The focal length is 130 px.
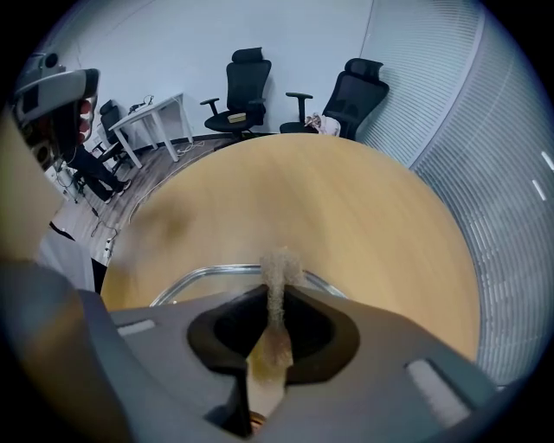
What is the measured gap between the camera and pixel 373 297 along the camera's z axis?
0.460 ft

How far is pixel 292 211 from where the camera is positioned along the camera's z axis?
7.83 inches

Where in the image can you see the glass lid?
(195, 279)

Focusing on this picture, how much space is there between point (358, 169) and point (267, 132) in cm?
181.2

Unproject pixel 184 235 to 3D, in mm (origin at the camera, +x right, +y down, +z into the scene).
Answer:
(-133, 23, 163)

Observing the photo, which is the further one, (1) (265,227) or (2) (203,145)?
(2) (203,145)

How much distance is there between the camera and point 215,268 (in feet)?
0.463

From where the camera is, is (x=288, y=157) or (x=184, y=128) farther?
(x=184, y=128)

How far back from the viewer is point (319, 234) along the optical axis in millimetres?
183

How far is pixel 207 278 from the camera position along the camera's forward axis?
0.137 meters

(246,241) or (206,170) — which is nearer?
(246,241)

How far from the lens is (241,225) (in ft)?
0.590

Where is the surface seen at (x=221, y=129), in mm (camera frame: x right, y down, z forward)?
(-533, -850, 1033)

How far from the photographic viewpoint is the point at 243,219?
185 mm

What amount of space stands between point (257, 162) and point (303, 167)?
0.095 m

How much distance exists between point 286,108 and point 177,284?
6.431 feet

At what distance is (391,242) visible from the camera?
0.186m

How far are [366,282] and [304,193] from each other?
0.553 feet
